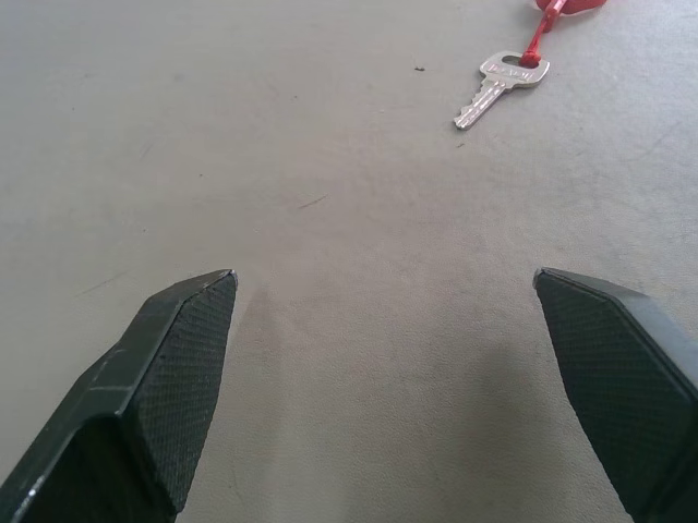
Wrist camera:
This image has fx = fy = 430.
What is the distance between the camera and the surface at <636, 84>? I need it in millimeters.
approximately 143 millimeters
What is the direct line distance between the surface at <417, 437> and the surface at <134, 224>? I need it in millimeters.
approximately 108 millimeters
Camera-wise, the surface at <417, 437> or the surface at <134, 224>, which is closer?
the surface at <417, 437>
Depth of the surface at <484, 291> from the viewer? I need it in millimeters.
approximately 111 millimeters
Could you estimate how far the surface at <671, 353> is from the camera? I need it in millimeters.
approximately 62 millimeters
